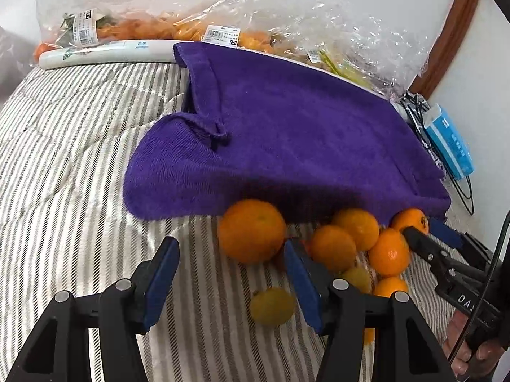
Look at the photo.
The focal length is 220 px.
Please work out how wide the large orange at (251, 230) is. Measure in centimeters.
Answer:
I'd estimate 4.0 cm.
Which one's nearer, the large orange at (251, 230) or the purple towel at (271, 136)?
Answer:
Looks like the large orange.
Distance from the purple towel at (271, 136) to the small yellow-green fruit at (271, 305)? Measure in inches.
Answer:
It's about 5.8 in.
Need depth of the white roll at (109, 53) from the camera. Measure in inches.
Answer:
That's 8.8 in.
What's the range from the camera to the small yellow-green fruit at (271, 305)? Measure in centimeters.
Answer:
10.8 cm or so.
